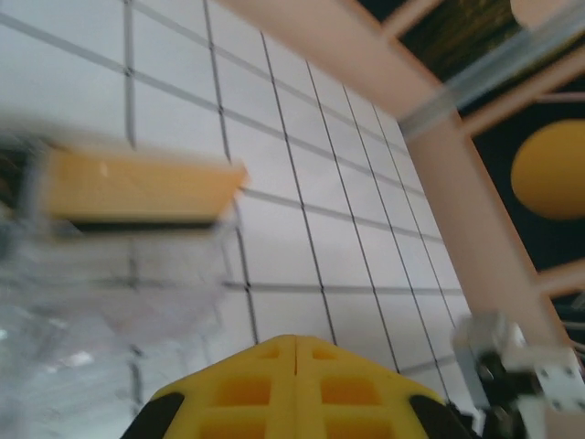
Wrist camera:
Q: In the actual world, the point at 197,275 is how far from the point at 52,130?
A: about 147 mm
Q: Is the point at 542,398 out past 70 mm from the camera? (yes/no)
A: yes
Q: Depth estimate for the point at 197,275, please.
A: about 285 mm
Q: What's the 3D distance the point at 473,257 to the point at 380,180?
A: about 277 mm
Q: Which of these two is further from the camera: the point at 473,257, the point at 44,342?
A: the point at 473,257
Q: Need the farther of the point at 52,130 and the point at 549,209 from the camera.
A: the point at 549,209
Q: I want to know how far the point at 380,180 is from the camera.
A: about 607 mm
